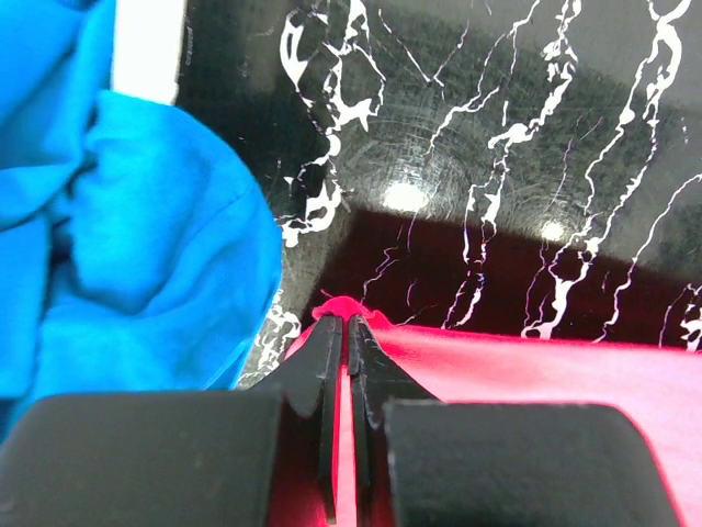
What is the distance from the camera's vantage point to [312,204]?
0.22 metres

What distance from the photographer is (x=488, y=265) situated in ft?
0.80

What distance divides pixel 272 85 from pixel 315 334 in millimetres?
136

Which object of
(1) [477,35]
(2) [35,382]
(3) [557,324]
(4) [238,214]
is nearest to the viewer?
(2) [35,382]

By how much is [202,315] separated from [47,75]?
7.4 cm

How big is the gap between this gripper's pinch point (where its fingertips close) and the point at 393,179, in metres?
0.10

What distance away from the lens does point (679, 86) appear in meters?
0.21

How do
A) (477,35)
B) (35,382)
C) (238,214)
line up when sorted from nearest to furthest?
(35,382) < (238,214) < (477,35)

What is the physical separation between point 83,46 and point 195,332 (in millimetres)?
81

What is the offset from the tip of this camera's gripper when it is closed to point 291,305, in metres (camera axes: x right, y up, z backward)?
(-0.033, -0.003, -0.096)

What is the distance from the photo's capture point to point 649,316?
10.31 inches

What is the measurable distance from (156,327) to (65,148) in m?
0.05

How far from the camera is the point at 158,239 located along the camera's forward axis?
11.3 centimetres

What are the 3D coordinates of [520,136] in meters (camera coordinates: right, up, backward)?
(0.085, 0.066, -0.216)

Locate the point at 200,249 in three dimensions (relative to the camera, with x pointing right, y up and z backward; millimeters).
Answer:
(-44, 5, -124)

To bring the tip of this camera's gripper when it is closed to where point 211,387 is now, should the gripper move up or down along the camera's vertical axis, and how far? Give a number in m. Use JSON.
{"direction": "down", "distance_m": 0.022}

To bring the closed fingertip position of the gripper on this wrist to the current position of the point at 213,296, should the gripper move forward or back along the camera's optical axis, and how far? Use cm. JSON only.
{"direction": "back", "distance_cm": 2.3}

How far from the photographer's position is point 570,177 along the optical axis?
0.23 metres

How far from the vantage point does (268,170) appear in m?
0.22

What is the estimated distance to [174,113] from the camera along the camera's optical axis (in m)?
0.11

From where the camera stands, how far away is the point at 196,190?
120 millimetres

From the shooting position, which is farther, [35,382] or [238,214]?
[238,214]

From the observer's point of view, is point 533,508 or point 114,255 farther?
point 114,255

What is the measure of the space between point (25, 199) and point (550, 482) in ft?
0.41

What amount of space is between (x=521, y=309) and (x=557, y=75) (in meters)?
0.13

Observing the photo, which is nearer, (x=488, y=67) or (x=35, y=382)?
(x=35, y=382)

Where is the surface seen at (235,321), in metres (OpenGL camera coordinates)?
(-0.038, -0.017, -0.137)
